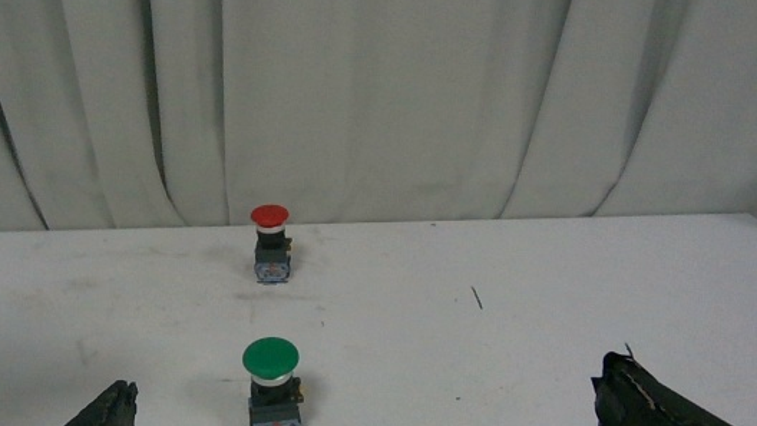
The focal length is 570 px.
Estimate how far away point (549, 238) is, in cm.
66.1
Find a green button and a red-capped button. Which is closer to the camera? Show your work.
Green button: pixel (271, 356), depth ≈ 38.4 cm
Red-capped button: pixel (267, 215), depth ≈ 56.7 cm
Depths: 38.4 < 56.7
Closer: green button
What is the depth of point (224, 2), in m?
0.533
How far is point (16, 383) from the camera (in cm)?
47.7
